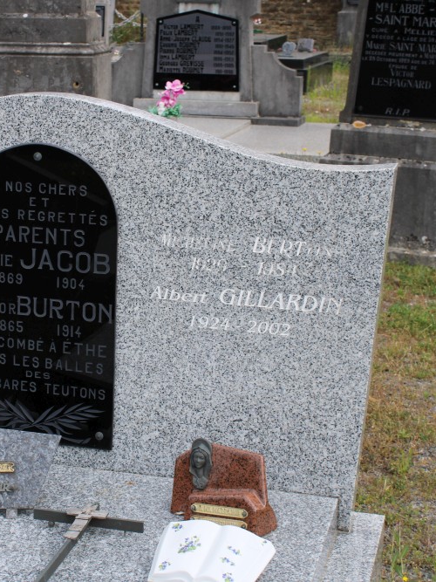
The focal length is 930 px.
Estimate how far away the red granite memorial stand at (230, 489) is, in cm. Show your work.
Opposite edges: (172, 493), (276, 516)
True span ≈ 29.7 cm
Span in pixels = sqrt((276 - 172)^2 + (516 - 493)^2) = 107 px
Depth = focal length * true span / span in pixels = 930 * 29.7 / 107 = 258.1 cm
